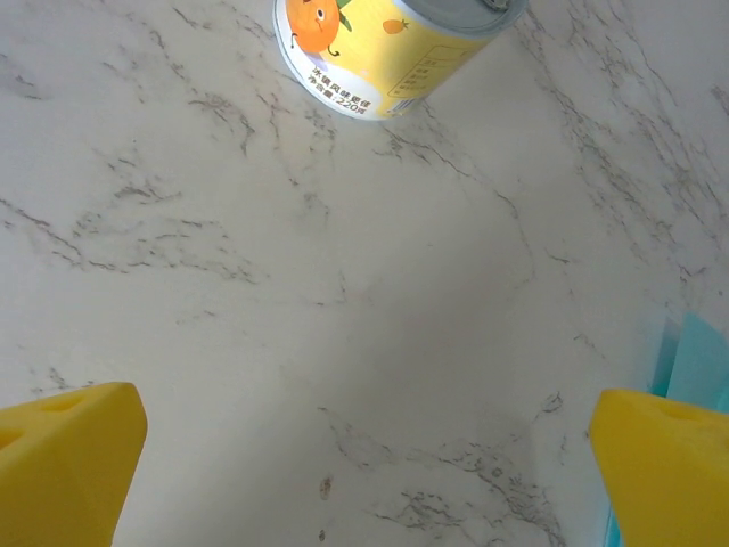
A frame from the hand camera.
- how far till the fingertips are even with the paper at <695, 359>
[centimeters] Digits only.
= 13.2
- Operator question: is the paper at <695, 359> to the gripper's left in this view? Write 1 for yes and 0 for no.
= 0
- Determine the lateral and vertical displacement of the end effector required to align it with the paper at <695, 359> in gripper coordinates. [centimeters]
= right 18.9, down 9.7
